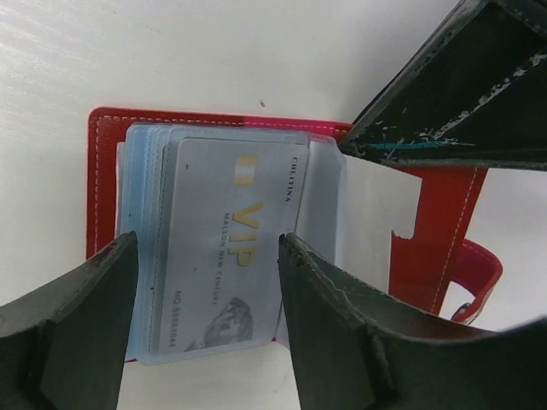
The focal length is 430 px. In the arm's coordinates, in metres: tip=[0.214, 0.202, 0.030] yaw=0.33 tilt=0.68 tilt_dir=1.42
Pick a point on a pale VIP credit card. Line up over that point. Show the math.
Pale VIP credit card: pixel (236, 183)
Where the gripper would land: (202, 235)
Gap right in the picture ~ 0.013 m
Gap up in the picture ~ 0.019 m
Picture right, in the arm's axes = (cos(yaw), sin(yaw)) = (cos(0.33), sin(0.33)) = (0.946, 0.324)
Picture up, in the arm's axes = (-sin(yaw), cos(yaw)) = (-0.324, 0.946)
Move = gap right * picture right + gap up * picture up = 0.013 * (0.946, 0.324) + 0.019 * (-0.324, 0.946) = (0.006, 0.022) m
Goal = tip + move = (0.214, 0.202) + (0.006, 0.022) = (0.220, 0.224) m
Length of the move = sqrt(0.006**2 + 0.022**2) = 0.023 m
Lined up before the move (within 0.02 m)? 0.023 >= 0.02, so no
